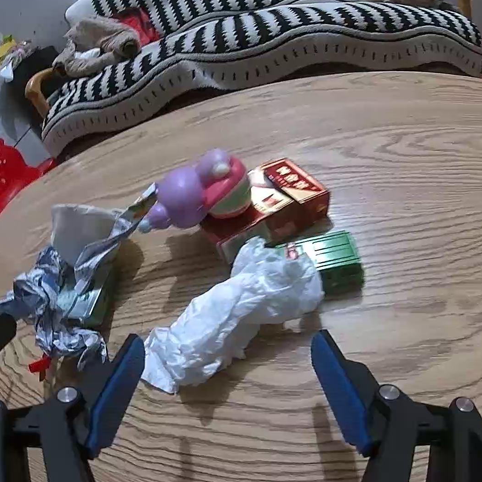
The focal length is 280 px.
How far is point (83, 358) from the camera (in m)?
0.178
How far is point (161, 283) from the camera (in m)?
0.216
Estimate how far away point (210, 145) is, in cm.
30.1
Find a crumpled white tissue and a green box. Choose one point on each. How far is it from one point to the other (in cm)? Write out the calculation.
Crumpled white tissue: pixel (240, 310), depth ≈ 14.4 cm
Green box: pixel (332, 258), depth ≈ 15.5 cm
Difference in the image plane ≈ 6.0 cm
Depth difference = 15.5 − 14.4 = 1.1 cm
Straight-line distance = √(difference in the image plane² + depth difference²) = √(6.0² + 1.1²) = 6.1 cm
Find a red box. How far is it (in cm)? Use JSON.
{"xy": [287, 199], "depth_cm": 18.9}
